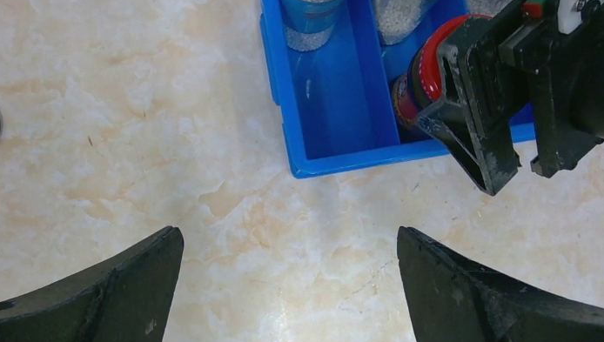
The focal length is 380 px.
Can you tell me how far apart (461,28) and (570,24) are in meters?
0.038

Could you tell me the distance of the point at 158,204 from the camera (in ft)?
1.135

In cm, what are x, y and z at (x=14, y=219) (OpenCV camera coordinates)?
(-26.4, 4.5, 33.0)

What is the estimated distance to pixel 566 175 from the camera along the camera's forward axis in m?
0.394

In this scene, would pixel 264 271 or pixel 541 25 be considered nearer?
pixel 541 25

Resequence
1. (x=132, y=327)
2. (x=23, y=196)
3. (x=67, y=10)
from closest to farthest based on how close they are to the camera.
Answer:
(x=132, y=327), (x=23, y=196), (x=67, y=10)

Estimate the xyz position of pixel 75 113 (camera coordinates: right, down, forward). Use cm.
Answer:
(-21.5, -5.4, 34.7)

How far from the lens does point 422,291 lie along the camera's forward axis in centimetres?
12.1

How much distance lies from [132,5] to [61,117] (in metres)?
0.129

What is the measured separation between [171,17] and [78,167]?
6.66 inches

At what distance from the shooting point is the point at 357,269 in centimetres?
35.9

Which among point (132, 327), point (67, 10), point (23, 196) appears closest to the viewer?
point (132, 327)

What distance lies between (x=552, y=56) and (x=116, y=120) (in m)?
0.339

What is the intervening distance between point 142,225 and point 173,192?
0.137 feet

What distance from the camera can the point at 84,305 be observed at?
0.075m

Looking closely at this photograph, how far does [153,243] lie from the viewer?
11.6 cm

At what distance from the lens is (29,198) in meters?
0.333

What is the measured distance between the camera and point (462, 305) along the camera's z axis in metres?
0.094

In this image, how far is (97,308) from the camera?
7.9 cm

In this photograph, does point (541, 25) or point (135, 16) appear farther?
point (135, 16)

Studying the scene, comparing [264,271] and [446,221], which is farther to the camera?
[446,221]

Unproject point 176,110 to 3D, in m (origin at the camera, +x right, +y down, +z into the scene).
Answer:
(-0.121, -0.057, 0.358)

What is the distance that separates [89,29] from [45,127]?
0.103 metres
